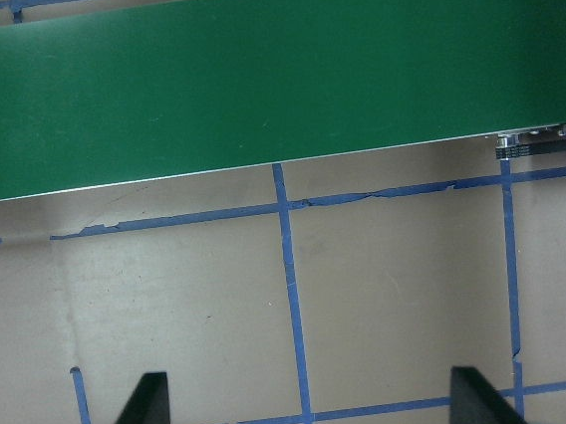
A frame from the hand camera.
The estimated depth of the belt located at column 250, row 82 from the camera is 40.7 centimeters.
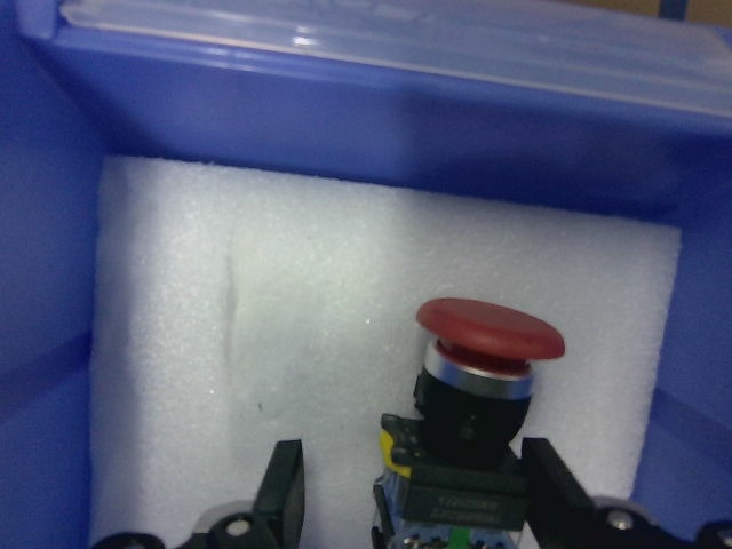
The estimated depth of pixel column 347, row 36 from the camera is 11.5 centimeters.
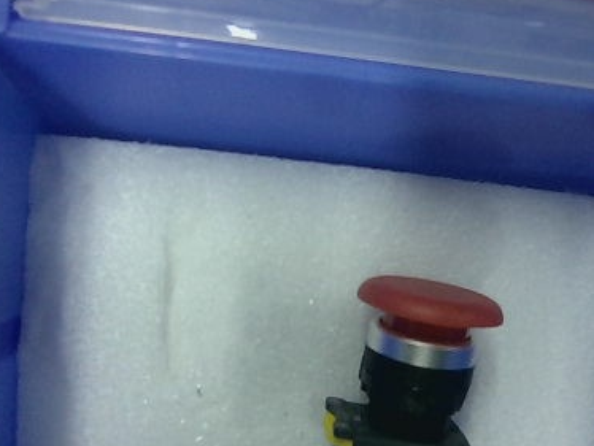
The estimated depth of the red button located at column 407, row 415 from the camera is 18.8 centimeters.
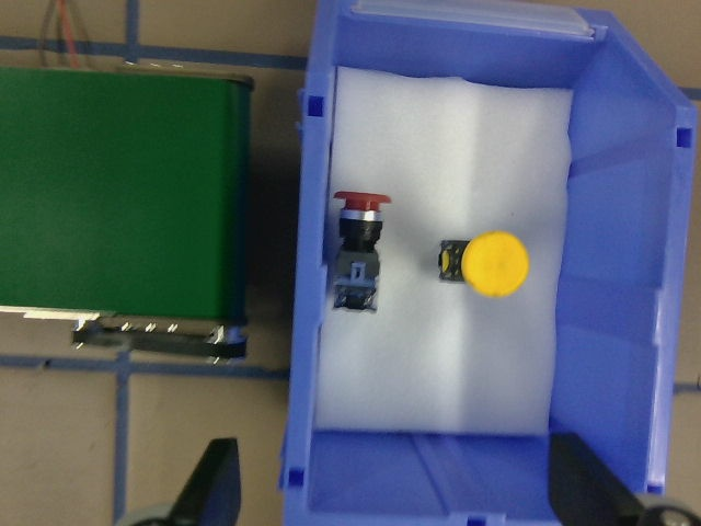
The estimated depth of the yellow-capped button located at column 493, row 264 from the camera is 29.1 centimeters.
